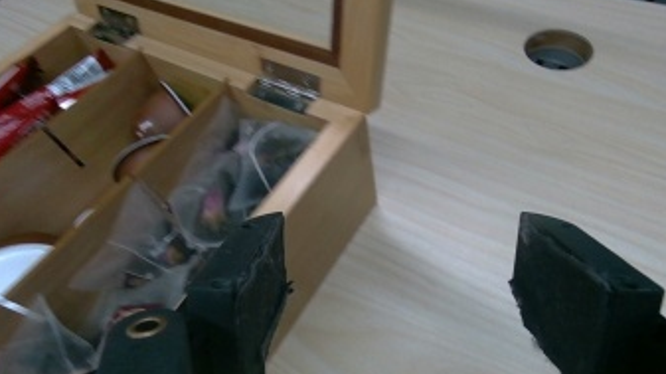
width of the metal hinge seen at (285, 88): 2 centimetres.
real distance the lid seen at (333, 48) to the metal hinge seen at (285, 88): 4 centimetres.
